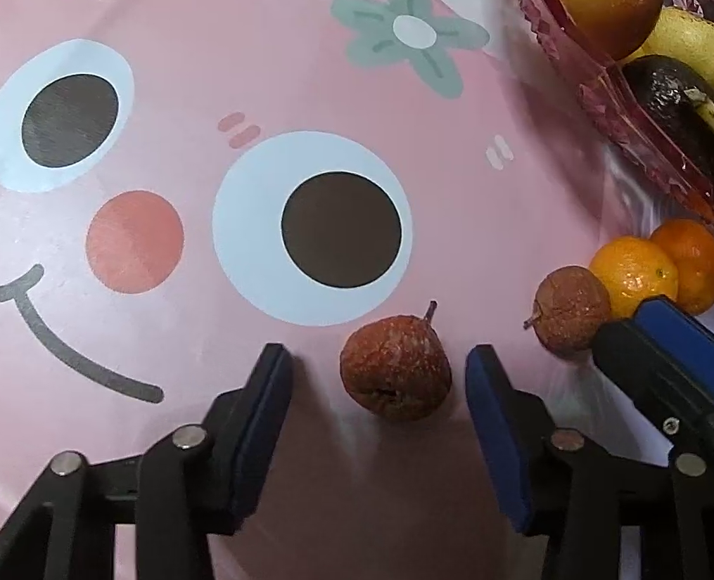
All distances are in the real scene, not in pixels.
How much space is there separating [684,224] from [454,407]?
0.13m

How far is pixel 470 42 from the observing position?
7.04 inches

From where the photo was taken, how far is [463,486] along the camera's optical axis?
138mm

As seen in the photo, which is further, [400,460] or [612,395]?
[612,395]

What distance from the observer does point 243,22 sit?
150 millimetres

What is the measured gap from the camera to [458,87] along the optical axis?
0.558ft

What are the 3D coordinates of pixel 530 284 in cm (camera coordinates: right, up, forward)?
(6.7, 0.1, 15.9)

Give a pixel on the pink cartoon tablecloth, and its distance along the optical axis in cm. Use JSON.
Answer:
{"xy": [178, 65], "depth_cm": 13.9}

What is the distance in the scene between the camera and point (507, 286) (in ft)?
0.51

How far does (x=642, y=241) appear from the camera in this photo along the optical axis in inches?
5.79

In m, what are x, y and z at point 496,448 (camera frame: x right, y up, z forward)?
(0.031, -0.036, 0.089)

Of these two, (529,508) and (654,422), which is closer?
(529,508)

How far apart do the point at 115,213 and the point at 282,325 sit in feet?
0.22

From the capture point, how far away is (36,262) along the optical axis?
115mm

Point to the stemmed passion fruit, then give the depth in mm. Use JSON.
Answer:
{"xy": [395, 368], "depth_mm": 113}

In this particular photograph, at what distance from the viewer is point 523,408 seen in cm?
9.0

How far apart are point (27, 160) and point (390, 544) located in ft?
0.60

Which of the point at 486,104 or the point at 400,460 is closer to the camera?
the point at 400,460

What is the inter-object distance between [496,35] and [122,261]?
7.87 inches
